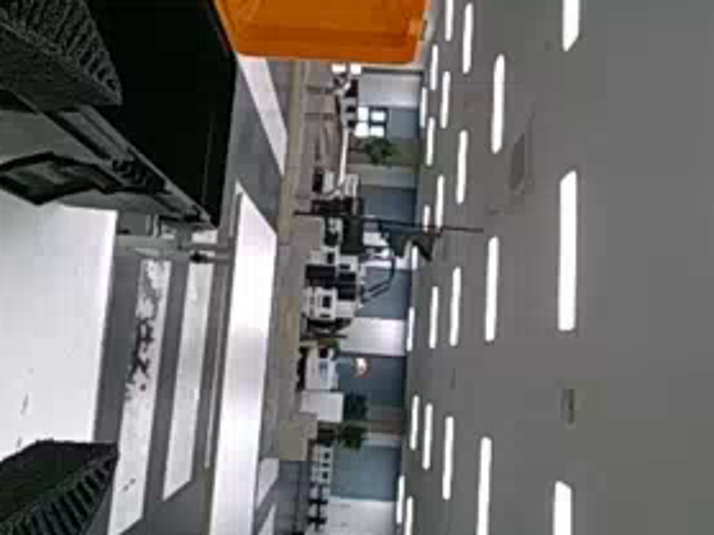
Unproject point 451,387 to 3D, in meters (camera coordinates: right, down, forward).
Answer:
(1.485, 1.908, 8.839)

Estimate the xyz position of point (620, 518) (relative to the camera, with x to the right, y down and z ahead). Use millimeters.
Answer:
(1577, 1508, 3365)

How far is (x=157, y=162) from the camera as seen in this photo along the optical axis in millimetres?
527

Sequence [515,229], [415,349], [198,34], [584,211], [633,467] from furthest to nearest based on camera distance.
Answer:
1. [415,349]
2. [515,229]
3. [584,211]
4. [633,467]
5. [198,34]

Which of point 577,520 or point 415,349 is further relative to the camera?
point 415,349

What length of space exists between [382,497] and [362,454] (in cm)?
104.0

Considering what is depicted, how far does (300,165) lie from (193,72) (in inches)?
267.53

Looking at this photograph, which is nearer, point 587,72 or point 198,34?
point 198,34

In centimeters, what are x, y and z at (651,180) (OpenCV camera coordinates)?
(175.3, -52.0, 339.0)

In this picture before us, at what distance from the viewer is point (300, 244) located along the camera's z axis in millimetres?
7110

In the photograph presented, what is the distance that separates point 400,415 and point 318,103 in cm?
754.1

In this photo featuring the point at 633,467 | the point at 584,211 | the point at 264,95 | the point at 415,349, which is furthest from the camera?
the point at 415,349

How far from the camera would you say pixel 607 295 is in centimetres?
383.6

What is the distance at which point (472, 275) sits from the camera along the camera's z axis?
8.090 meters

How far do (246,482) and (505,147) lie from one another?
602.9cm

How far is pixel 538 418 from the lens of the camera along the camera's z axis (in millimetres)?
4932

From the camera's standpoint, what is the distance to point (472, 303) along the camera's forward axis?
799.8 cm

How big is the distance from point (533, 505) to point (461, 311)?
12.771ft

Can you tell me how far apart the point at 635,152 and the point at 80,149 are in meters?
3.889

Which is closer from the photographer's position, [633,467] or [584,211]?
[633,467]

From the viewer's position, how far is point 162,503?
3.107 meters

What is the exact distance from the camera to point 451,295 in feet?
30.574

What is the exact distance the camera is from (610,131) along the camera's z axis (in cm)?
400.4
